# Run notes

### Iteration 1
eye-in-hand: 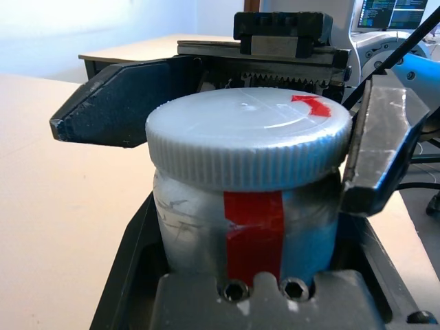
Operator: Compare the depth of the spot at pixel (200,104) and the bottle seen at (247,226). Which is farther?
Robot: the spot at pixel (200,104)

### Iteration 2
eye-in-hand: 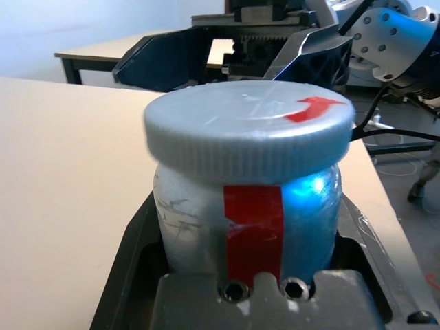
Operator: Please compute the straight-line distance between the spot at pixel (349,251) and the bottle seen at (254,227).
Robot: roughly 1.4 inches
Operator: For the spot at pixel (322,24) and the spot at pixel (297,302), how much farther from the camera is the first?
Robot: roughly 4.0 inches
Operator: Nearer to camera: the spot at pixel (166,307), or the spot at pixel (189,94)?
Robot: the spot at pixel (166,307)
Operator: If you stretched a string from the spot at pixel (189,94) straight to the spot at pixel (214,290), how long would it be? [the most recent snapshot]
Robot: roughly 2.6 inches
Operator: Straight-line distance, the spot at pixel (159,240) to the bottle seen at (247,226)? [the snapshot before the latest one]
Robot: roughly 1.3 inches
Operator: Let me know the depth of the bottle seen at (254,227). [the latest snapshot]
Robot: roughly 2.9 inches
